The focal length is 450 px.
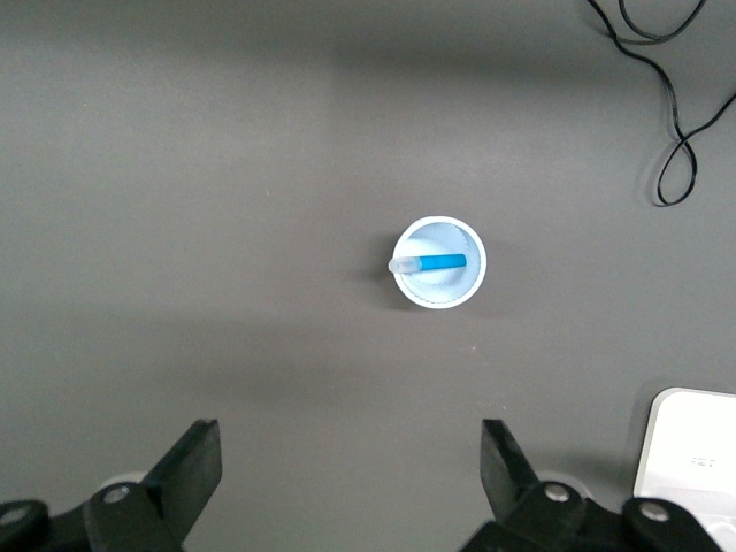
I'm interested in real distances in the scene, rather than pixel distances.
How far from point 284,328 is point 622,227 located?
417mm

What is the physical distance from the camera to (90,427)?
1.915 ft

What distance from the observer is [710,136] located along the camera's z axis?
491mm

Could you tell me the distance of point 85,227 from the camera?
54.3cm

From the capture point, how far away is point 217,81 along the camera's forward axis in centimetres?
50.9

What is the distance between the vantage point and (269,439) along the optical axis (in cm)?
57.3

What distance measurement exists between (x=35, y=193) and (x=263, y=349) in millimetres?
338

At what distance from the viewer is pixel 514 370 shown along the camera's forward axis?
0.54m

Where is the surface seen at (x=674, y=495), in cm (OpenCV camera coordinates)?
(37.9, 27.2, 55.1)

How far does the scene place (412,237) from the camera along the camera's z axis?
0.51 meters

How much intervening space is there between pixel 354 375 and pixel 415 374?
0.248 feet

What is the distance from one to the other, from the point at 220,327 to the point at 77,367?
0.20 meters

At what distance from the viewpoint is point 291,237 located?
20.95 inches

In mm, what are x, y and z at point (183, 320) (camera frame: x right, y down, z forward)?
(-235, 53, 555)

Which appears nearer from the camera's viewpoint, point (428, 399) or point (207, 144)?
point (207, 144)

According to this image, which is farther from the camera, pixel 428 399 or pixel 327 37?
pixel 428 399

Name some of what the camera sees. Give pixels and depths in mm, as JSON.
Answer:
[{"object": "blue marker", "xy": [436, 262], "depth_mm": 477}]

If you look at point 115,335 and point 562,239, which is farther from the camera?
point 115,335
